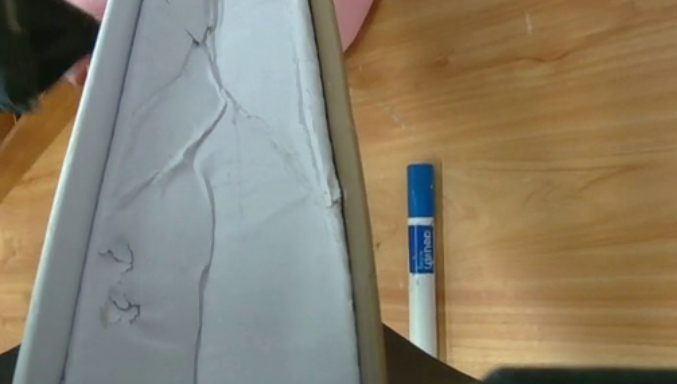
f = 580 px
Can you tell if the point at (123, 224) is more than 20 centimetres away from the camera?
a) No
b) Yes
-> a
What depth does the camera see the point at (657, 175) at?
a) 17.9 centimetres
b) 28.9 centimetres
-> b
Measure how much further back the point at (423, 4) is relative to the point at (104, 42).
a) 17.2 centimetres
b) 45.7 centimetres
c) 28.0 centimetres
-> c
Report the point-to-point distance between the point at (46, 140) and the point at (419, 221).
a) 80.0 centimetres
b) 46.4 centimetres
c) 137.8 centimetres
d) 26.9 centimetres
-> b
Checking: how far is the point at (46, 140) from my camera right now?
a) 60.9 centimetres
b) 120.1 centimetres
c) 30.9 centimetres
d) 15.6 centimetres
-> a
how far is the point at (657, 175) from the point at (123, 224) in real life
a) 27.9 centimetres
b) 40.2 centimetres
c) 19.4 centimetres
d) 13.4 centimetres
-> a
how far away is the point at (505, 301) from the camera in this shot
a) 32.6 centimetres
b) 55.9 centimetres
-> a
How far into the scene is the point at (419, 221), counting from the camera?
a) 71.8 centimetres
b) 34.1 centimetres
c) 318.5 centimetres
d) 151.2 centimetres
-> b
